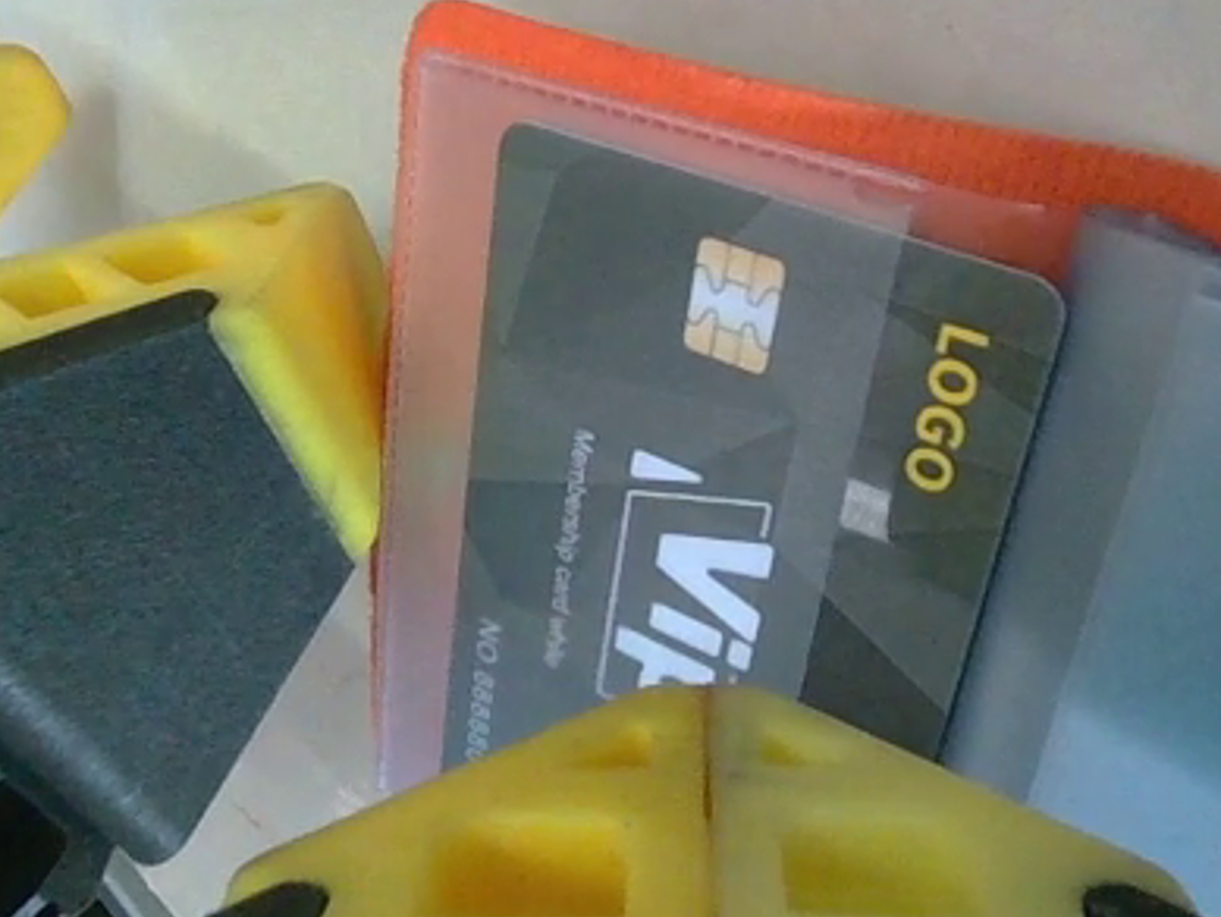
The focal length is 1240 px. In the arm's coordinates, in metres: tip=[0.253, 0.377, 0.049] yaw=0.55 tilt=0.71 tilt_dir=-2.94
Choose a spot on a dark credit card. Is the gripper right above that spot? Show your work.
Dark credit card: pixel (758, 463)
Going straight down, the gripper lands at: (837, 650)
Gap right in the picture ≈ -0.007 m
Gap up in the picture ≈ 0.016 m
Picture right, in the arm's axes = (cos(yaw), sin(yaw)) = (cos(0.55), sin(0.55)) = (0.853, 0.523)
Picture up, in the arm's axes = (-sin(yaw), cos(yaw)) = (-0.523, 0.853)
Move = gap right * picture right + gap up * picture up = -0.007 * (0.853, 0.523) + 0.016 * (-0.523, 0.853) = (-0.014, 0.010) m
New position = tip + move = (0.253, 0.377) + (-0.014, 0.010) = (0.239, 0.387) m
Length of the move = sqrt((-0.014)^2 + 0.010^2) = 0.017 m
Lined up (within 0.02 m)? 0.017 < 0.02, so yes
